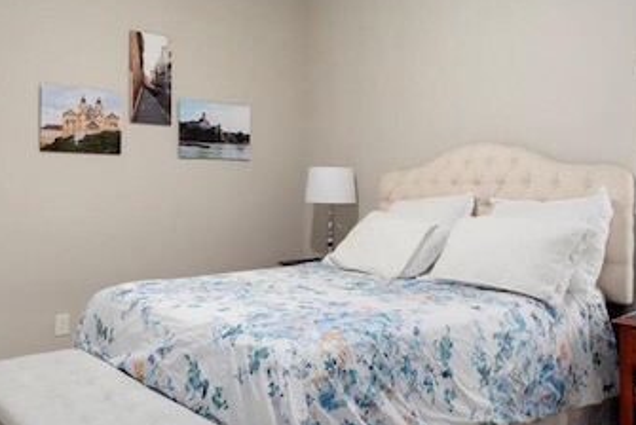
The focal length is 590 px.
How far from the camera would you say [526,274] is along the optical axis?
8.59 ft

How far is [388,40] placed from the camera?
4.19 m

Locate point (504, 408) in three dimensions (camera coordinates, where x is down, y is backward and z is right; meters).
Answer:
(0.71, -2.22, 0.67)

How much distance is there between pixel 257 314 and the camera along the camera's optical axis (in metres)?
2.14

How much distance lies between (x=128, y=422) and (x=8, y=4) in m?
2.69

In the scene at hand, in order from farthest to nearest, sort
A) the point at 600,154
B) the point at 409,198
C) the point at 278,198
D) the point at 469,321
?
the point at 278,198 → the point at 409,198 → the point at 600,154 → the point at 469,321

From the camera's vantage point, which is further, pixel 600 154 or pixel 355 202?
pixel 355 202

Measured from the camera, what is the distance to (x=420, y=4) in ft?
13.0

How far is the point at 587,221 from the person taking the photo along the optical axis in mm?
2886

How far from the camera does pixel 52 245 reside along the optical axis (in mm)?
3516

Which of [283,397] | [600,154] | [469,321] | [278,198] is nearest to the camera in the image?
[283,397]

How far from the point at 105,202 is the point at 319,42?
84.5 inches

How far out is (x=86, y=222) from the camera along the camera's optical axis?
3652 millimetres

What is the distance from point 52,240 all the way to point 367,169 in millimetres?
2206

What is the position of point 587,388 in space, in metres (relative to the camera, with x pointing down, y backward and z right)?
(0.75, -2.62, 1.14)

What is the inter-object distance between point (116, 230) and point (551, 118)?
8.84 ft

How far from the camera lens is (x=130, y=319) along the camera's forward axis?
232 centimetres

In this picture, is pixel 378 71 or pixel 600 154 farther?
pixel 378 71

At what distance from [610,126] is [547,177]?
39 centimetres

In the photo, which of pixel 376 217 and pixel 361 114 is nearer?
pixel 376 217

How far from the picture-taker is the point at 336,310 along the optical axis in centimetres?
223

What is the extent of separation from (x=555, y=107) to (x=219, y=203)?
2310 mm

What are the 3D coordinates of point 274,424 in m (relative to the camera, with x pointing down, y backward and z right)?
(0.59, -1.66, -0.13)
